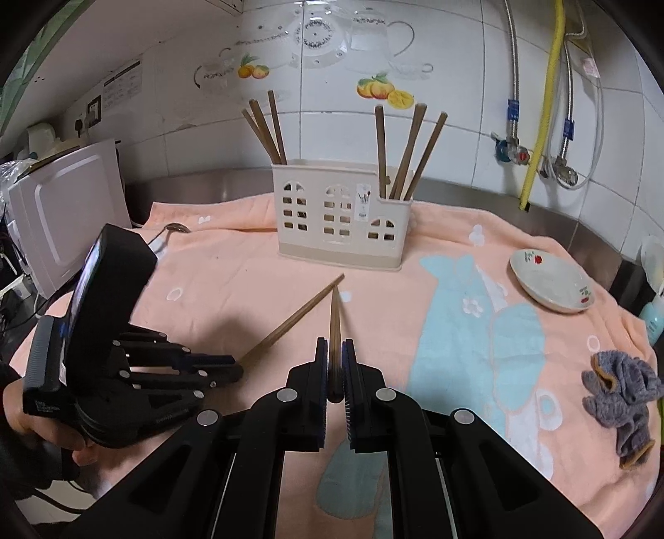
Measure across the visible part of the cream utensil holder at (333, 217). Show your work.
Real size ≈ 18.7 cm
Edge pixels: (274, 205), (408, 221)
Size in pixels = sqrt((408 - 274)^2 + (221 - 205)^2) = 135 px
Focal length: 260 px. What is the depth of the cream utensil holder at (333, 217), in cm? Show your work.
Distance = focal length * real size / size in pixels = 260 * 18.7 / 135 = 36.0 cm
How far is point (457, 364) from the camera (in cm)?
22.8
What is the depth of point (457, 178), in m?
0.409
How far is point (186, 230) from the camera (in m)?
0.422
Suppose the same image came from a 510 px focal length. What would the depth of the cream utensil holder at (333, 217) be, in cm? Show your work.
Distance = focal length * real size / size in pixels = 510 * 18.7 / 135 = 70.6 cm
